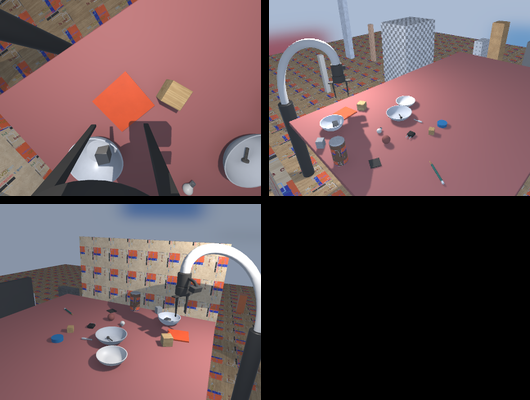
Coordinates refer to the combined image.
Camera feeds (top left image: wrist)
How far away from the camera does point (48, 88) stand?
258 mm

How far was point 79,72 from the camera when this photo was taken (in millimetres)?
250

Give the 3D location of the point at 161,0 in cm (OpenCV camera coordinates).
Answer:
(6.2, -19.4, 21.8)

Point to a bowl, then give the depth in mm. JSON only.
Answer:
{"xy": [90, 166], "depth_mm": 292}

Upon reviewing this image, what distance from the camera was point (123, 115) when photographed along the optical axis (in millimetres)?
266

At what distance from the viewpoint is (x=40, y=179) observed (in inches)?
17.51

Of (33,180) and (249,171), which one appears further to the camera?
(33,180)

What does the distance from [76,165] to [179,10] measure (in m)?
0.419

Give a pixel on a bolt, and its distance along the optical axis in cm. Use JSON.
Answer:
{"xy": [245, 156], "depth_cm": 28.6}

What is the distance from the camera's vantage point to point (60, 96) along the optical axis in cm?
26.2

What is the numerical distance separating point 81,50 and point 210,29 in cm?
27.7

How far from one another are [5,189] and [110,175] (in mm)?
368

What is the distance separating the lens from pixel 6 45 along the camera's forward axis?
83.4 centimetres

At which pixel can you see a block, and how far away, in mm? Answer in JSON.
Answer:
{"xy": [174, 94], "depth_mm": 215}

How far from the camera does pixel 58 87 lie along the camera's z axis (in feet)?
0.845

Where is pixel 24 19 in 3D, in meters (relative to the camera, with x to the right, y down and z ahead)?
(-0.762, -0.570, 0.794)

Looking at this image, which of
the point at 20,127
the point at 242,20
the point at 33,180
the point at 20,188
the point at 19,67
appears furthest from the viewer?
the point at 19,67

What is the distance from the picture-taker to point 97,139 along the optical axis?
23.9cm

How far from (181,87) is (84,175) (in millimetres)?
309

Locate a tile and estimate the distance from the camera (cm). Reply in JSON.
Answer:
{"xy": [123, 102], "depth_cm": 25.8}

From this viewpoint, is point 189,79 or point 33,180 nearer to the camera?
point 189,79

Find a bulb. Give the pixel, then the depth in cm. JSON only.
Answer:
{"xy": [189, 188], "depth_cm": 30.1}
